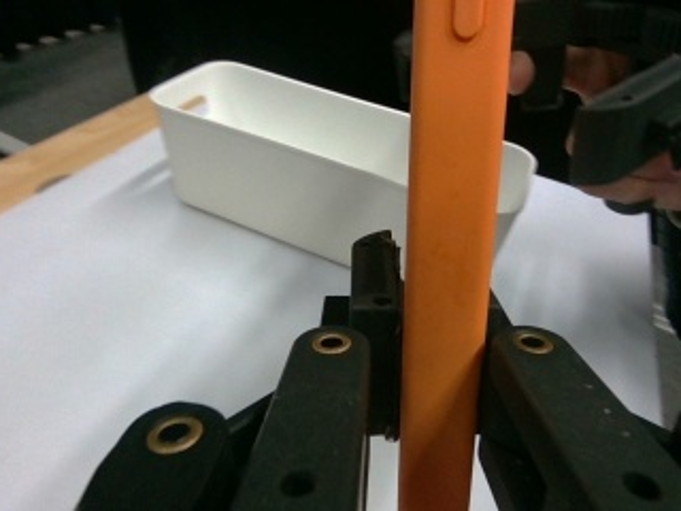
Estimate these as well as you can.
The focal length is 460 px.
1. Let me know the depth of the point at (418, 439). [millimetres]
81 mm.
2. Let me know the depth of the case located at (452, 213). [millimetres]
70 mm.
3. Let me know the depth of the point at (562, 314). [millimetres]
346 mm.
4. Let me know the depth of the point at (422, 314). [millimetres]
75 mm.
